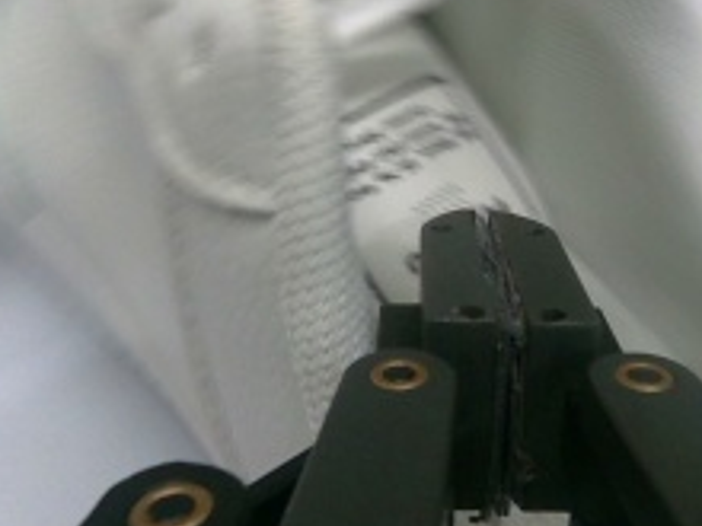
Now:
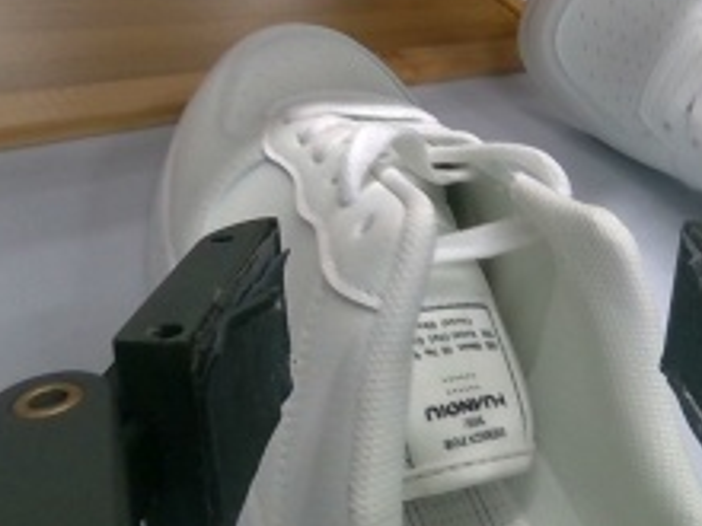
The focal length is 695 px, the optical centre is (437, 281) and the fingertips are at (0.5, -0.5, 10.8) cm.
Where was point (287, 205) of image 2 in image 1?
[69, 33]
